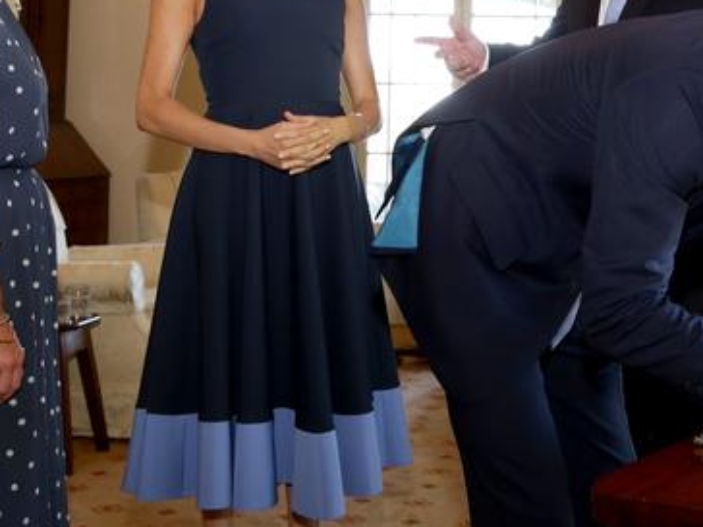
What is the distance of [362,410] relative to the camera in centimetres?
259

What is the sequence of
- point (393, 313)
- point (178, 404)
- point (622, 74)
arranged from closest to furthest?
point (622, 74) → point (178, 404) → point (393, 313)

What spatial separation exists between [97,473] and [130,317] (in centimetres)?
62

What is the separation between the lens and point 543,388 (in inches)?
74.8

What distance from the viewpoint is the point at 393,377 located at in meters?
2.71

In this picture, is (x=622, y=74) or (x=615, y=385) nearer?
(x=622, y=74)

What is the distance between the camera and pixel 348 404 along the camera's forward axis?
2.59 m

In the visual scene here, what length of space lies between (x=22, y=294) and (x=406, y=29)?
591cm

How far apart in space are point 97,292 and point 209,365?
233 cm

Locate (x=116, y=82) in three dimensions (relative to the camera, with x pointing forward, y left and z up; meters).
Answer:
(7.88, 1.38, 1.07)

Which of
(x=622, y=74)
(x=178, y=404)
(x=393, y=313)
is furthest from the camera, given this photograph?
(x=393, y=313)

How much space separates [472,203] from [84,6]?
6506 mm

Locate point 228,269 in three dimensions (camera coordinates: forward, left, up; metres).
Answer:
(2.54, 0.23, -0.01)

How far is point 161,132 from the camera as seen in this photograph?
261 centimetres

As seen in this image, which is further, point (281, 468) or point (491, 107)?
point (281, 468)

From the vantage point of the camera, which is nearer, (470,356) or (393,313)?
(470,356)

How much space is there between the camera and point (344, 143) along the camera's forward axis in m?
2.61

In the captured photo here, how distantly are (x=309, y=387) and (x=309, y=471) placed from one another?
0.53 feet

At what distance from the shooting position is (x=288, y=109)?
2.59 meters

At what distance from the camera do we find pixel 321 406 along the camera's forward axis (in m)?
2.52

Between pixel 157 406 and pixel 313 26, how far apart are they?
2.62ft

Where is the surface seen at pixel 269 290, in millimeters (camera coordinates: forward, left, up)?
(2562, 156, -51)

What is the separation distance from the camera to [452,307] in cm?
182
